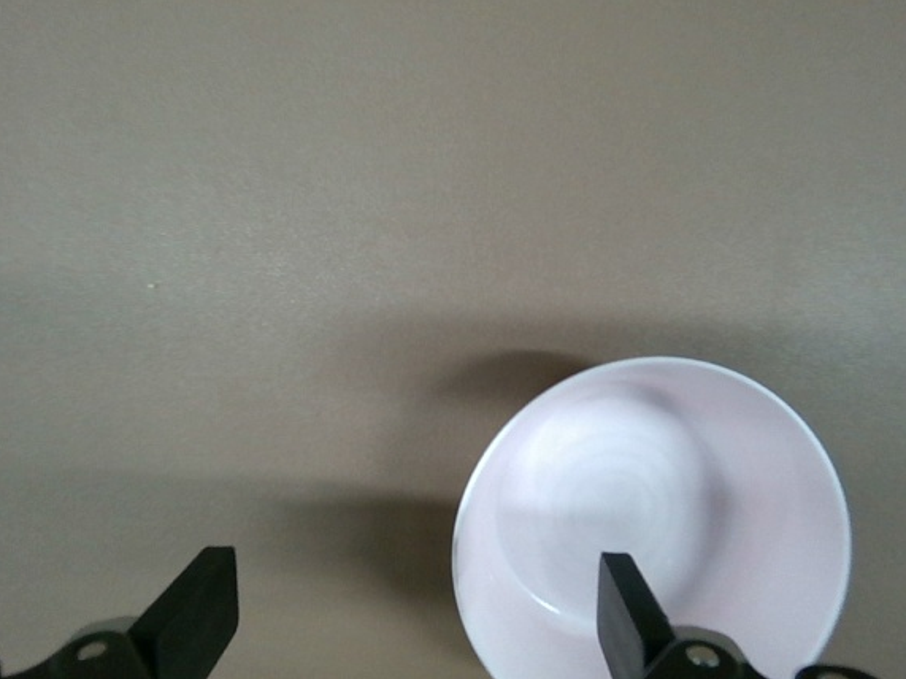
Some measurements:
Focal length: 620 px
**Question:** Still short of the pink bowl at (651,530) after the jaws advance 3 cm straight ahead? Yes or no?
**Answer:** Yes.

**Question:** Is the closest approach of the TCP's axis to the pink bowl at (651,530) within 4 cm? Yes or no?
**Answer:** No.

